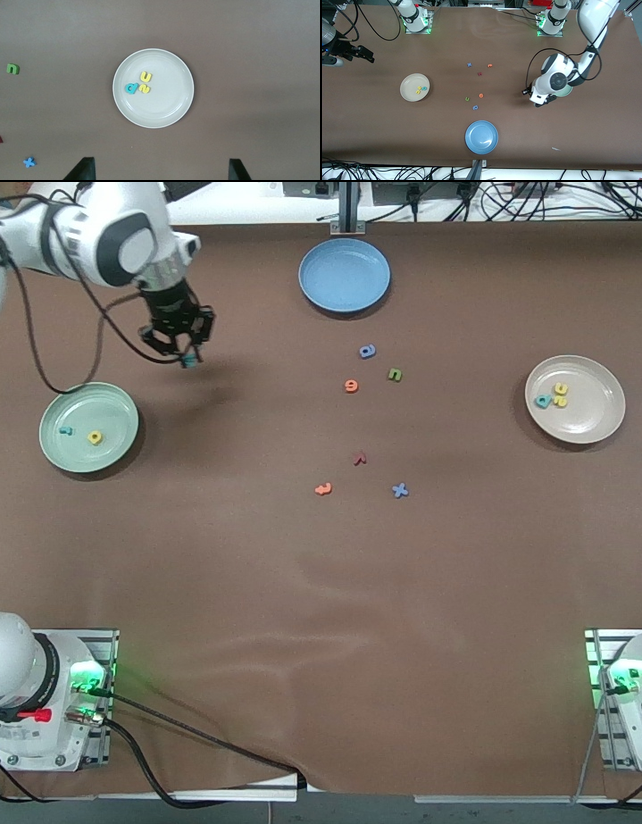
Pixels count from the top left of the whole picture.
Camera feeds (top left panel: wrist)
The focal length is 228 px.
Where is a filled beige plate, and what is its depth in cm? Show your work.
Pixel: (166, 112)
Endpoints: (112, 88), (194, 88)
Span in pixels = 194 - 112 = 82 px
True span ≈ 19.9 cm
Depth = focal length * true span / span in pixels = 228 * 19.9 / 82 = 55.3 cm
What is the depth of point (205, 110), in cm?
58.9
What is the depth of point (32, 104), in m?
0.583
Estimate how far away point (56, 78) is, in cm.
57.3
